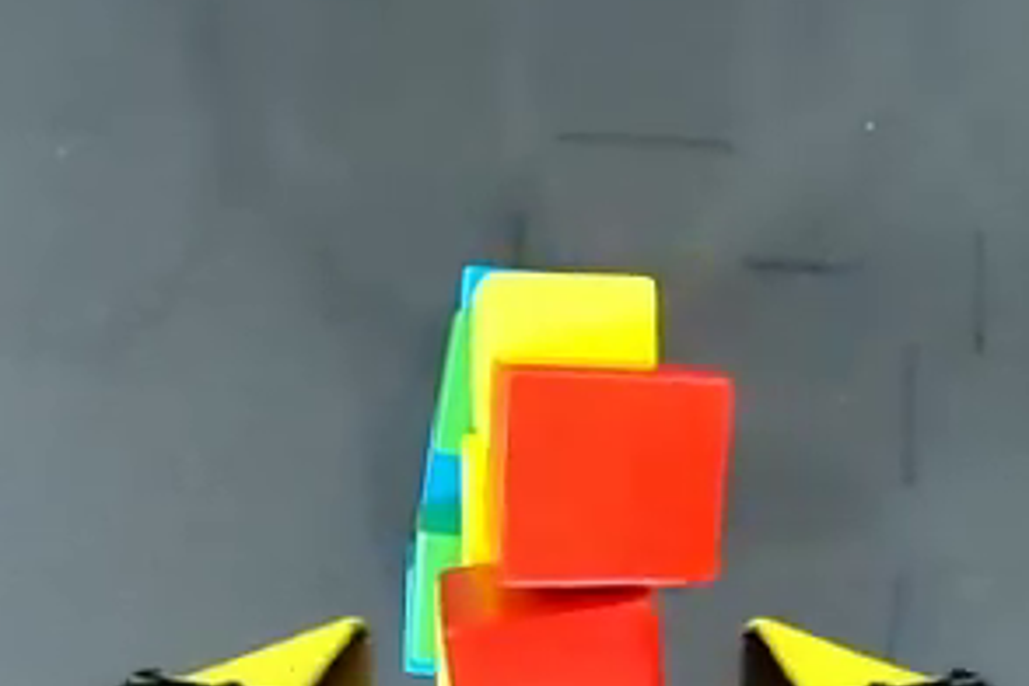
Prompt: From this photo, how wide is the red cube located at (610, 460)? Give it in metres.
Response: 0.030 metres

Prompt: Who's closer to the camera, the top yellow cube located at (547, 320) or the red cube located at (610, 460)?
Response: the red cube

